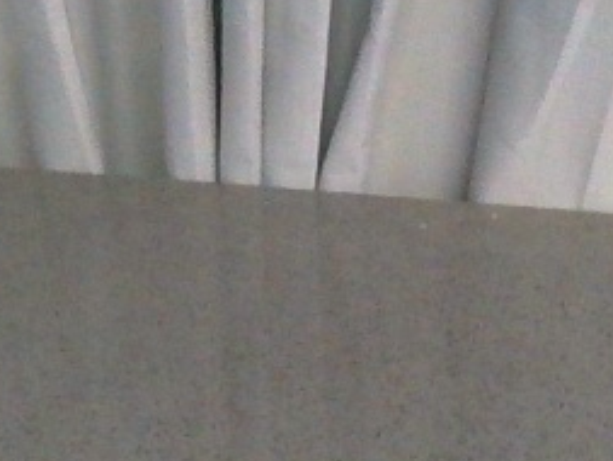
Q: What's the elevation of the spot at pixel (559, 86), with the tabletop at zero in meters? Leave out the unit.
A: 0.093
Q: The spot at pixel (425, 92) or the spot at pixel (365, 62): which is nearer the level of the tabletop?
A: spot at pixel (425, 92)
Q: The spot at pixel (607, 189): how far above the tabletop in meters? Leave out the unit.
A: 0.020
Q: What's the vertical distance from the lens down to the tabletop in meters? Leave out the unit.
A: 0.303
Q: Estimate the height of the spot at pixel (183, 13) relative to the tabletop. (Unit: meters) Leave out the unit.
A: 0.125
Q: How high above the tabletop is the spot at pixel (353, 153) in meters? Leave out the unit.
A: 0.033
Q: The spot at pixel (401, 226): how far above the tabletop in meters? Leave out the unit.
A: 0.000
